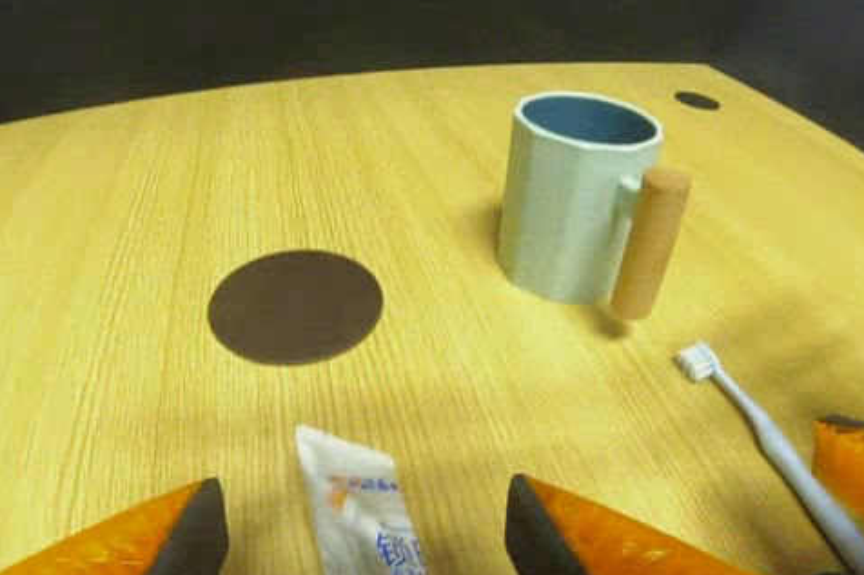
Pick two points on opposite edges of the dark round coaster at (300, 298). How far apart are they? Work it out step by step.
True size ≈ 9.0 cm
Edges: (209, 307), (382, 307)
Size in the image = 382 - 209 = 173 px
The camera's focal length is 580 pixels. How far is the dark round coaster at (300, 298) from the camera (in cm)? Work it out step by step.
Depth = focal length * true size / size in the image = 580 * 9.0 / 173 = 30.2 cm
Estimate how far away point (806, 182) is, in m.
0.380
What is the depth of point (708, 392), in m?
0.230
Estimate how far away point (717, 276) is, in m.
0.295
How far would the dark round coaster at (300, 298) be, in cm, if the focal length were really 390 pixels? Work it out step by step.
Depth = focal length * true size / size in the image = 390 * 9.0 / 173 = 20.3 cm
